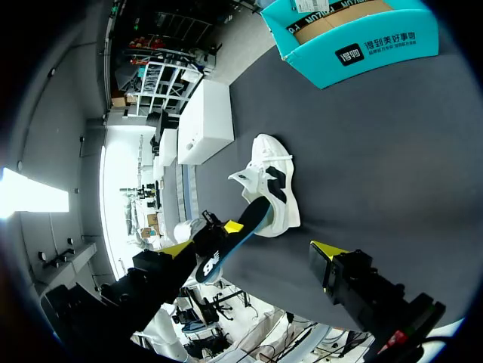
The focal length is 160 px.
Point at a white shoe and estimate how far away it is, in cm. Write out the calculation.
Position in the image: (267, 175)
Opposite edges: (243, 197), (292, 173)
Size in the image = √((292 − 243)² + (197 − 173)²) = 55 px
True size ≈ 14.3 cm
Depth = focal length × true size / size in the image = 160 × 14.3 / 55 = 41.6 cm
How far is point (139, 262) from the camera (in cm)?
6.3
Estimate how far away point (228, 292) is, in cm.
234.1
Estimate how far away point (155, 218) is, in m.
3.789
